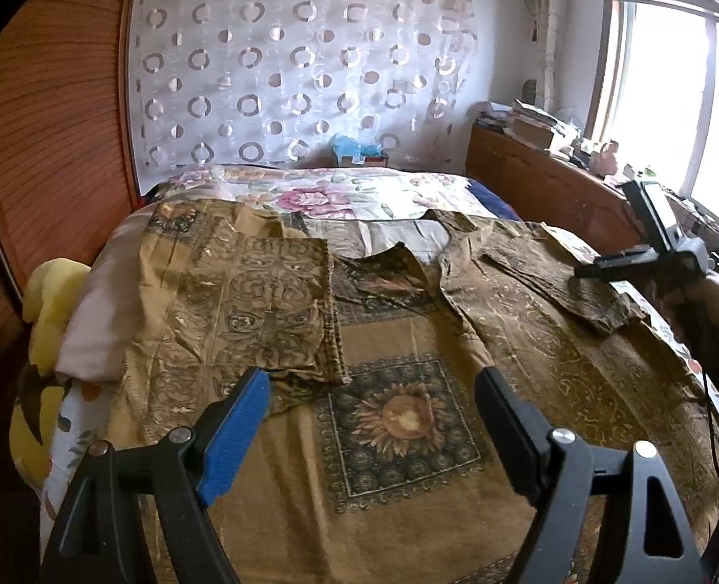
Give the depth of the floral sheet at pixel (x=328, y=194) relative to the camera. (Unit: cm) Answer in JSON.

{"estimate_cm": 114}

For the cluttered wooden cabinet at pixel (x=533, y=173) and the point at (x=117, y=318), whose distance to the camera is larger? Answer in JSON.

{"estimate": "cluttered wooden cabinet at pixel (x=533, y=173)"}

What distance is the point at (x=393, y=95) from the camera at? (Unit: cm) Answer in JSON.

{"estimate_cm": 176}

